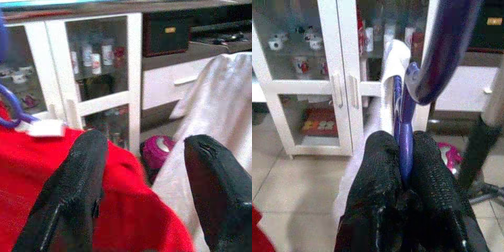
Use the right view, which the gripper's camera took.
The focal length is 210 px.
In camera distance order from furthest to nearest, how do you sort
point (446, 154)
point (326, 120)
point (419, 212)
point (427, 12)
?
point (326, 120), point (446, 154), point (427, 12), point (419, 212)

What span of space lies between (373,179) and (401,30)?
76.1cm

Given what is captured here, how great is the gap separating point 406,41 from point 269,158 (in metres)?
0.884

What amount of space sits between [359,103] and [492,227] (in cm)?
72.9

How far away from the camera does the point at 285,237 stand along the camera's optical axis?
2.649 ft

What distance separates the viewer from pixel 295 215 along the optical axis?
34.16 inches

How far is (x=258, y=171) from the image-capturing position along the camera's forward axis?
3.394 feet

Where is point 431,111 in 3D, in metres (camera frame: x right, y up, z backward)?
(0.226, 0.063, -0.878)

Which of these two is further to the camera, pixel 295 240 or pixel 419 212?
pixel 295 240

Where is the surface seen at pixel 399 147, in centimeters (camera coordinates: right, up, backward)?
(0.8, -0.8, -7.8)

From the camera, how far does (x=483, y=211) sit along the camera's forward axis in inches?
34.64

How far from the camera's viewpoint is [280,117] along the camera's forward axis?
3.001ft

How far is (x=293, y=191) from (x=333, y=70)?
56.2cm

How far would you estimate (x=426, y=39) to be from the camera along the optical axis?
0.702 metres

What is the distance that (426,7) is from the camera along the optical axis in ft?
2.134

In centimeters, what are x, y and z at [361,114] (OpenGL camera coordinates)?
(-6.8, 4.8, -88.9)

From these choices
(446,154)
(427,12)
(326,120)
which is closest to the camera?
(427,12)

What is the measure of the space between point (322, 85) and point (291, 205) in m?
0.516

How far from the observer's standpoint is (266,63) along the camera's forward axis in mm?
772

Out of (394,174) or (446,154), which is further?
(446,154)

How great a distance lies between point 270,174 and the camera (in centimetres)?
102.3

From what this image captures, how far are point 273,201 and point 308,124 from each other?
1.288 ft
